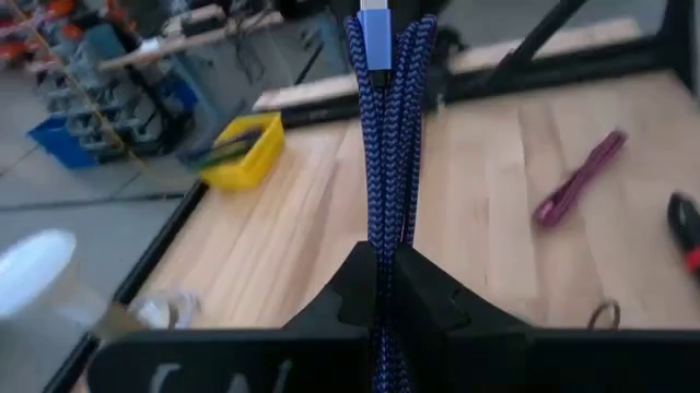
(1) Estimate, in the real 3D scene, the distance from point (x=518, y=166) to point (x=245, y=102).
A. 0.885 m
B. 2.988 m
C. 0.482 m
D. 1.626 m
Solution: B. 2.988 m
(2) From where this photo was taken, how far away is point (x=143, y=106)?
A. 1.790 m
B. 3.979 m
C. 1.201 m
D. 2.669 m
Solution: D. 2.669 m
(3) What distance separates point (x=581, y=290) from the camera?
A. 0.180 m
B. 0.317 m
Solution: B. 0.317 m
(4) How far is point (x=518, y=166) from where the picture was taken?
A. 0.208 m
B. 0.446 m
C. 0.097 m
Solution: B. 0.446 m
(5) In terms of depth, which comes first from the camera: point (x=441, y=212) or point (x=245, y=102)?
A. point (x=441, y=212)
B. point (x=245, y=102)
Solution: A. point (x=441, y=212)
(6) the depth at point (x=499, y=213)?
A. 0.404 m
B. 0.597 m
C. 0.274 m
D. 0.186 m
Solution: A. 0.404 m
